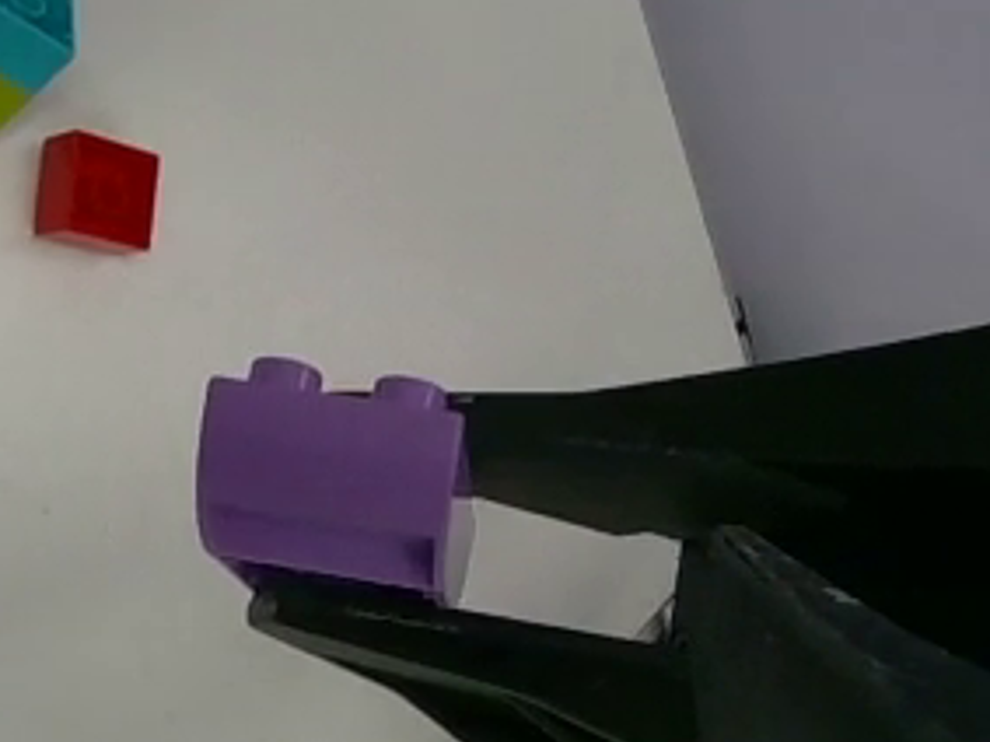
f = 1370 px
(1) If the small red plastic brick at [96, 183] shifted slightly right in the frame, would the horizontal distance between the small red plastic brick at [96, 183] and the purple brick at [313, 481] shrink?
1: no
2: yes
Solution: 2
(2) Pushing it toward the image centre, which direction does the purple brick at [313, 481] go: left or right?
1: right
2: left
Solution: 1
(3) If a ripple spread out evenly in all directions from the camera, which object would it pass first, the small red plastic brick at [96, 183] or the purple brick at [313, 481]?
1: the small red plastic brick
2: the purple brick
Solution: 2
